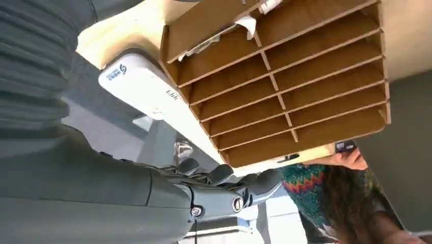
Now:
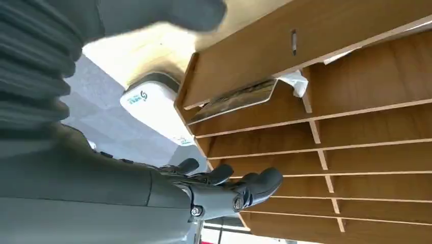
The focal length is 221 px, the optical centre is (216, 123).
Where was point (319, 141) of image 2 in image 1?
[269, 67]
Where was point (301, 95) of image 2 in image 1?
[252, 34]
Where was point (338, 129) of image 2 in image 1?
[279, 57]
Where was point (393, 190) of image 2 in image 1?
[319, 95]
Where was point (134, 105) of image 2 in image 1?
[114, 81]
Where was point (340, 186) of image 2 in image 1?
[287, 102]
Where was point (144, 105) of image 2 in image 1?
[124, 79]
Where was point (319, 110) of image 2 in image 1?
[265, 42]
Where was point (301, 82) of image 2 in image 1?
[251, 22]
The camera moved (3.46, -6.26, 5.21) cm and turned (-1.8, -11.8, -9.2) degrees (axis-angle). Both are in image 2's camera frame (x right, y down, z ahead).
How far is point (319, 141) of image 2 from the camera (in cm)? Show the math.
Match in image 1: (269, 67)
Lens distortion: small
Corrected for the turn = (269, 67) rotated by (1.8, 11.8, 9.2) degrees = (331, 69)
Shift in y = 69 - 141 = -72 px
Pixels from centre = 69 - 123 = -54 px
Depth = (focal length × move down - pixels from centre × move ahead) / shift = (221 × (-6.26) - (-54) × 5.21) / (-72) = (-1383.46 - (-281.34)) / (-72) = -1102.12 / (-72) = 15.3 cm
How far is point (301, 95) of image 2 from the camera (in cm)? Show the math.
Match in image 1: (252, 34)
Lens distortion: small
Corrected for the turn = (252, 34) rotated by (1.8, 11.8, 9.2) degrees = (318, 31)
Shift in y = 31 - 95 = -64 px
Pixels from centre = 31 - 123 = -92 px
Depth = (focal length × move down - pixels from centre × move ahead) / shift = (221 × (-6.26) - (-92) × 5.21) / (-64) = (-1383.46 - (-479.32)) / (-64) = -904.14 / (-64) = 14.1 cm
